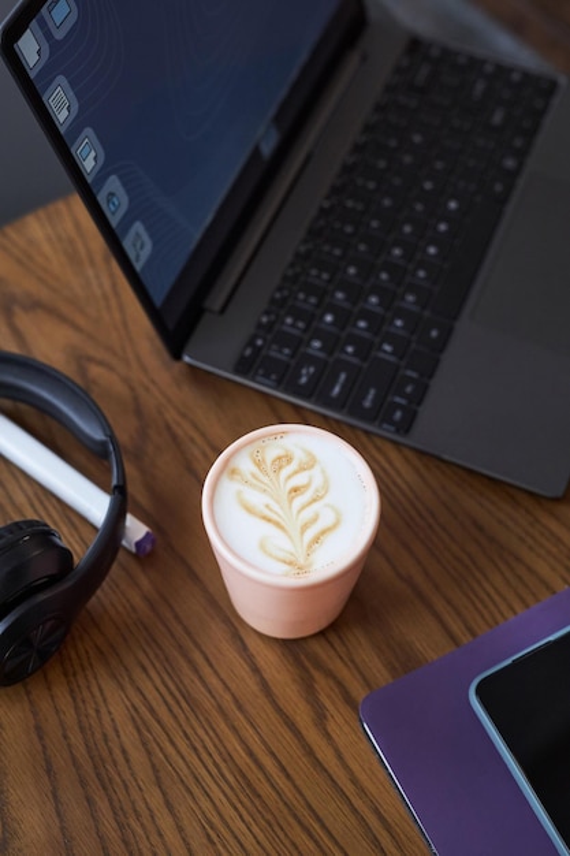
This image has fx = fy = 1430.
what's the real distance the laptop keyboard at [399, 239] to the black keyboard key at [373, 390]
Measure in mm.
I'd say 109 millimeters.

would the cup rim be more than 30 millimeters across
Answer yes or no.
yes

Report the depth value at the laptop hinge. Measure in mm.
It's roughly 818 millimeters from the lens.

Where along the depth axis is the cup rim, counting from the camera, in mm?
About 609 millimeters from the camera.

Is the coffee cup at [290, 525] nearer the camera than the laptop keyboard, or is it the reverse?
The coffee cup is closer to the camera.

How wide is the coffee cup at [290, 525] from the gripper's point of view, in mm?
76 millimeters or so.

